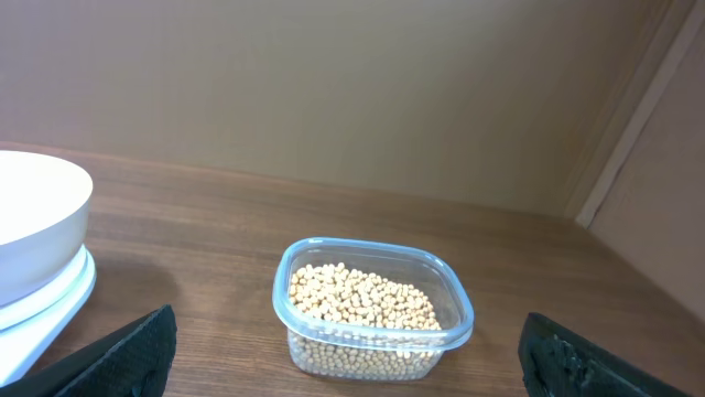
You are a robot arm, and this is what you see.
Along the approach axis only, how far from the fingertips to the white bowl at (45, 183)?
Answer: 225 mm
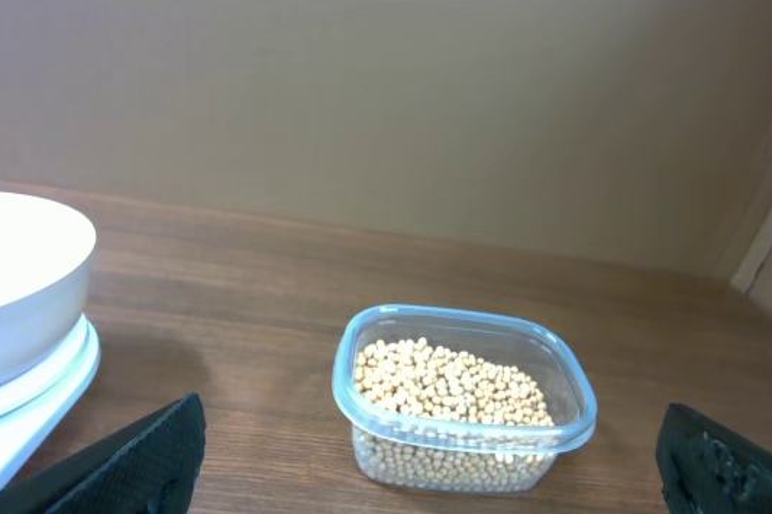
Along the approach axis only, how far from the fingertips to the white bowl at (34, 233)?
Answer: 225 mm
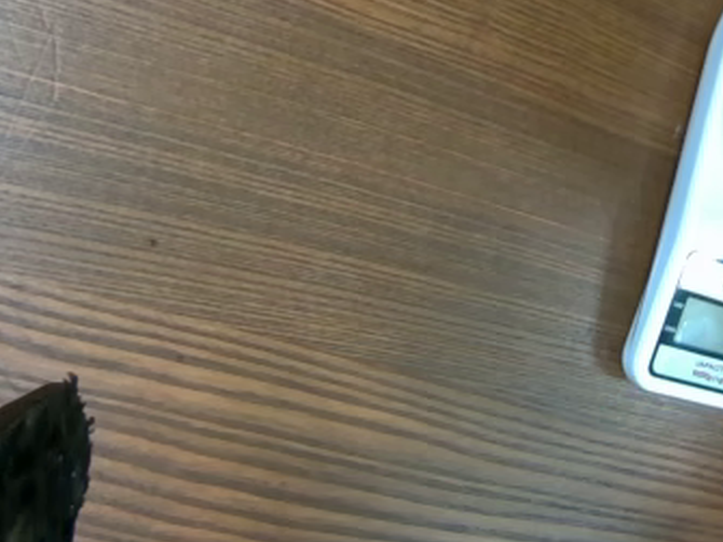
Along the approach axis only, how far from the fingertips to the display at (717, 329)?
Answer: 167 mm
